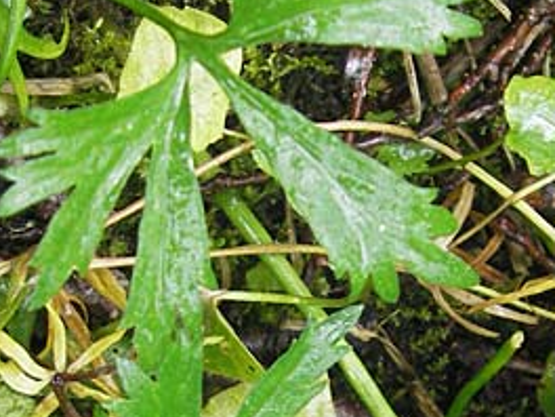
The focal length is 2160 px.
Looking at the green lobed leaf near column 377, row 9 and the green stem near column 347, row 361, the camera sits closer to the green lobed leaf.
The length of the deeply lobed leaf near column 352, row 201 is about 4.3 cm.
In reality, the pale yellow-green leaf near column 162, row 62 is 2.0 cm wide.
